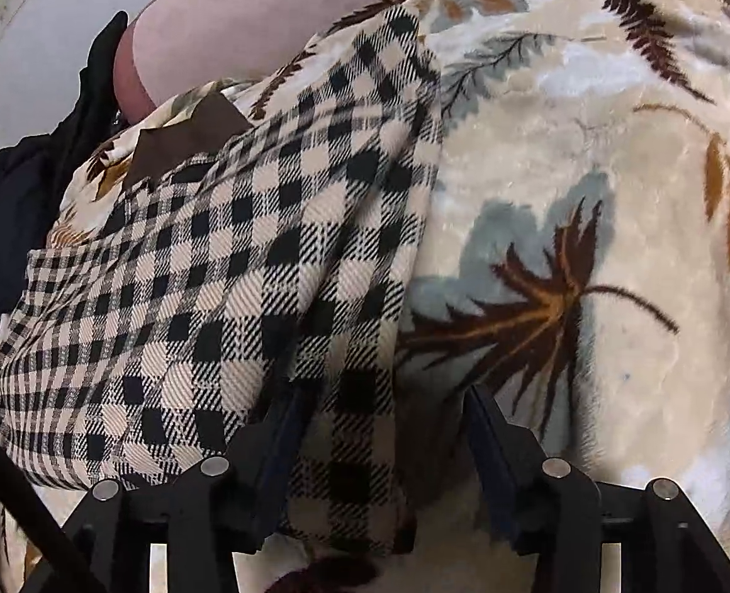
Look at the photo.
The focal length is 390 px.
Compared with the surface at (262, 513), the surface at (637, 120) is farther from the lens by 0.066 m.
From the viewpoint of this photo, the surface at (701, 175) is 0.114 m away.
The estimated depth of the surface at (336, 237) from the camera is 0.140 m.
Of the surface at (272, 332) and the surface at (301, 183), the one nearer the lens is the surface at (272, 332).
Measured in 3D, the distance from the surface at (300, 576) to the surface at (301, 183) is 0.168 m.
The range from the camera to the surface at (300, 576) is 0.125 m.
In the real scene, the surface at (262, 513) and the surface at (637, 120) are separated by 0.213 m, point to point.
